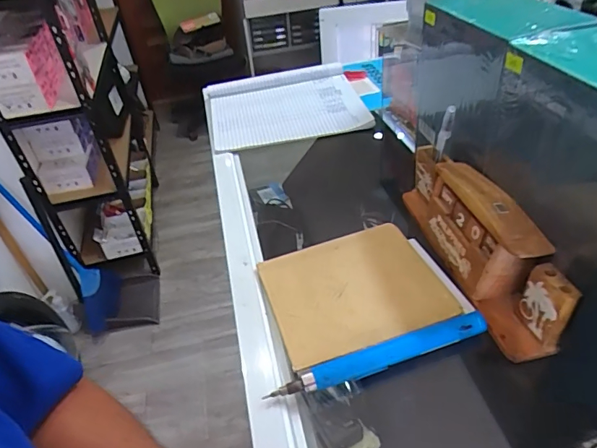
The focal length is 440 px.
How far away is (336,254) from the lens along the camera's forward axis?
1.489 feet

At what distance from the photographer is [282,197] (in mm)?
927

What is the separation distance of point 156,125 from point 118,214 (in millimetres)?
994

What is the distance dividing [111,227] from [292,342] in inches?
63.43

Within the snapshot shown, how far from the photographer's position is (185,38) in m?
2.104

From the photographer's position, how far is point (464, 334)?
36.4 cm

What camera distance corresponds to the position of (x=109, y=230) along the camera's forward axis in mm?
1808

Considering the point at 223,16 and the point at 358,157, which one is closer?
the point at 358,157

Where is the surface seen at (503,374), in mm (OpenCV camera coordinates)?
(198, 145, 424)

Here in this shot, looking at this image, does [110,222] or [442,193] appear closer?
[442,193]

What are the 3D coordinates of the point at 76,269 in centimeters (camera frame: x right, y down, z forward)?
(-80.9, 16.5, 160.6)

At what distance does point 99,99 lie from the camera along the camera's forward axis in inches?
68.27

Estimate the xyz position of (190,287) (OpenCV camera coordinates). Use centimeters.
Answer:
(-45.9, 26.9, 187.0)

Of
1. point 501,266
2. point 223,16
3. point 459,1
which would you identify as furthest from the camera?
point 223,16

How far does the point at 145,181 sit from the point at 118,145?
0.773 ft

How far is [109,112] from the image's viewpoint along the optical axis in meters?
1.756

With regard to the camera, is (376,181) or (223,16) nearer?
(376,181)

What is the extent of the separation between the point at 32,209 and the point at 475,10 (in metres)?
1.404

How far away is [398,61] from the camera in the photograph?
75.9 centimetres

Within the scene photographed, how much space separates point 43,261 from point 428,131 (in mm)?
1478

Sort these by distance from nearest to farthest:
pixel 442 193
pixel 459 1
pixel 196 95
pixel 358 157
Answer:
pixel 442 193, pixel 459 1, pixel 358 157, pixel 196 95

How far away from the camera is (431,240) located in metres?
0.467

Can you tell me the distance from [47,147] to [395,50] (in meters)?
1.277
